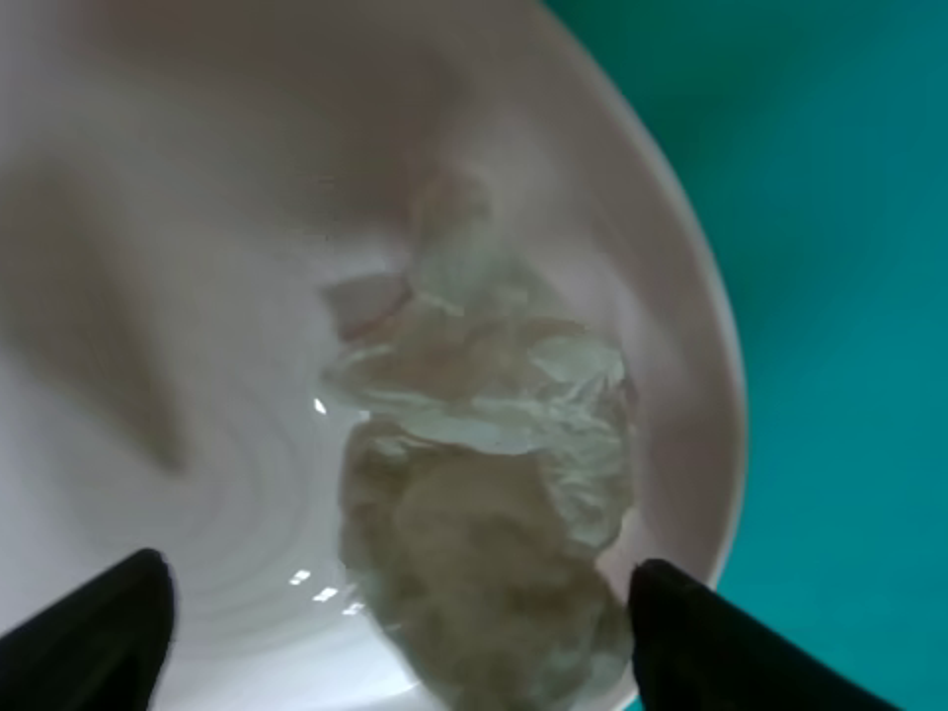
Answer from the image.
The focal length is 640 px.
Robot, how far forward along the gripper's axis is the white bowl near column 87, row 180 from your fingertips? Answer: Roughly 0.6 in.
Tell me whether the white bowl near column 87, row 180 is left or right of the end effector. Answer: For the white bowl near column 87, row 180, it's left.
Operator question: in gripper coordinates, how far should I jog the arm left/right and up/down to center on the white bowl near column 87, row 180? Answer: It's 1.6 in to the left and 2.2 in up in the gripper's frame.
